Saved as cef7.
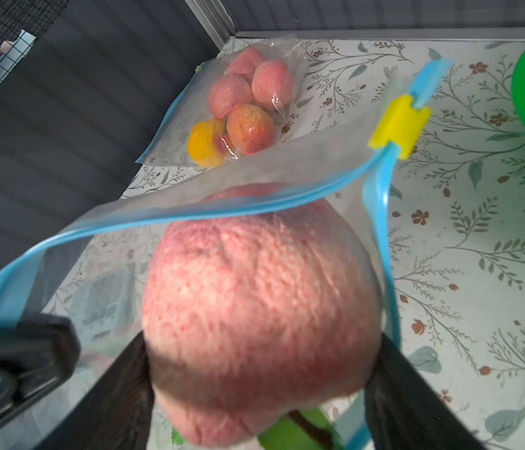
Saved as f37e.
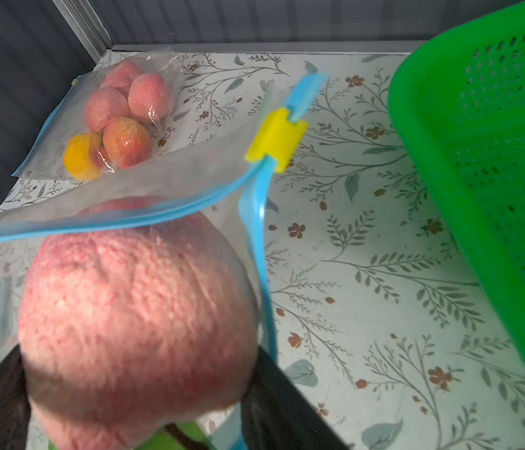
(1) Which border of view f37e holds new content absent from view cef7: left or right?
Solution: right
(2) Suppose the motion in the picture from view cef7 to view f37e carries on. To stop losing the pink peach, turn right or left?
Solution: left
